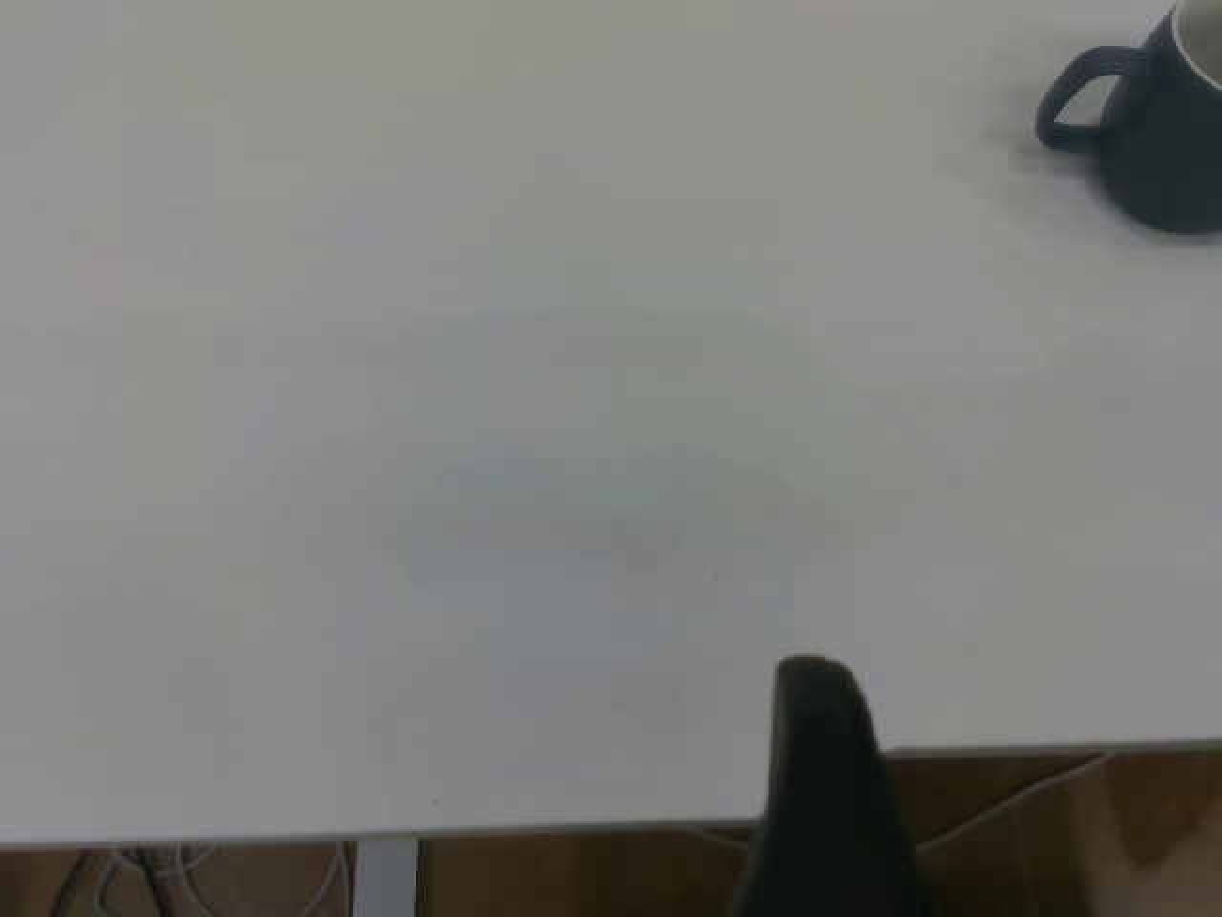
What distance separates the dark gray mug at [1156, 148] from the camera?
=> 52.9 centimeters
